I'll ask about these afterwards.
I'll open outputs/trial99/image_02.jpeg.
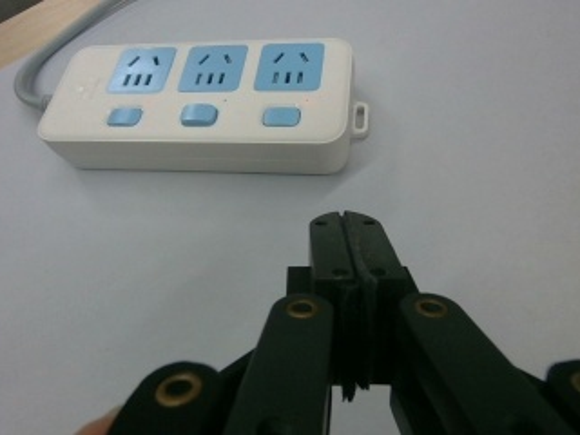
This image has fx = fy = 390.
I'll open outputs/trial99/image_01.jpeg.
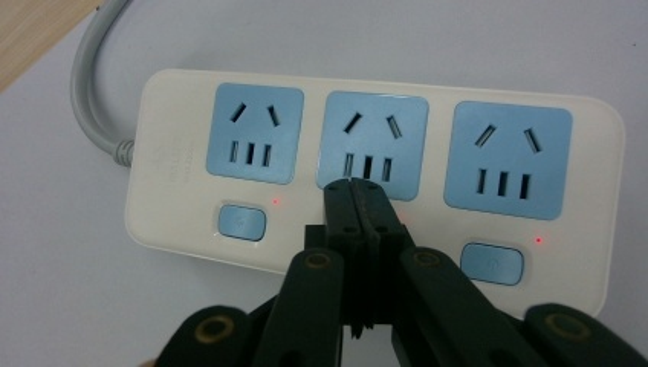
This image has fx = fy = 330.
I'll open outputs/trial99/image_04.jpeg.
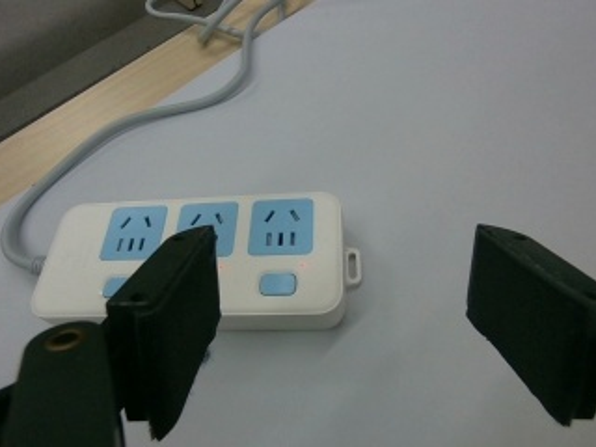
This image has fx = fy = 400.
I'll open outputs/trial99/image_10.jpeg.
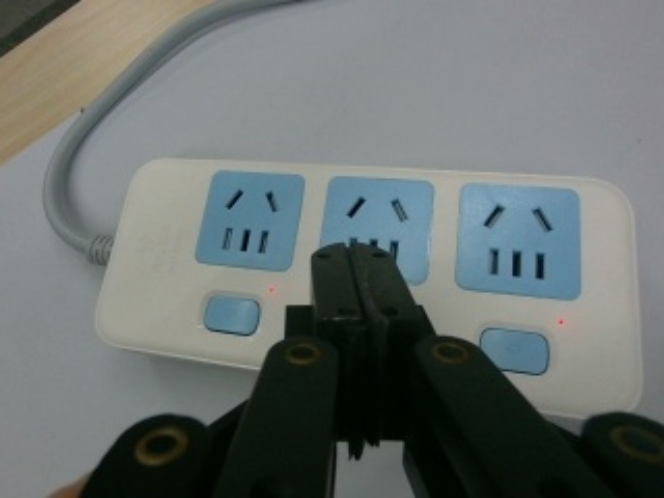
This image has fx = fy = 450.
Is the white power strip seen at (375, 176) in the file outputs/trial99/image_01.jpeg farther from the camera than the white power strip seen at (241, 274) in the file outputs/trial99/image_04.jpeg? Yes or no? No
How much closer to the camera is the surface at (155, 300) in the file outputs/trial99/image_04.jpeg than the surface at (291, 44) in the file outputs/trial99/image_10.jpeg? 13.7 cm
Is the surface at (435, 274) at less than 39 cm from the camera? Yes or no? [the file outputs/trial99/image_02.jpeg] Yes
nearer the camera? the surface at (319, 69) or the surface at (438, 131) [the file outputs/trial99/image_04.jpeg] The surface at (438, 131)
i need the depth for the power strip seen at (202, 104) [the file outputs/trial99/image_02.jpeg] 19.9 cm
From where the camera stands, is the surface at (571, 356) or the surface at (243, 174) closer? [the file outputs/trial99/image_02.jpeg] The surface at (571, 356)
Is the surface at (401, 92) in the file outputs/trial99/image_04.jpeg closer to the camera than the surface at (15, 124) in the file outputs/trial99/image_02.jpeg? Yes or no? No
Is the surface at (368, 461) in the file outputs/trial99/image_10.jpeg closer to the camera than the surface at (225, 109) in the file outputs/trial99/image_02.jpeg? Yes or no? Yes
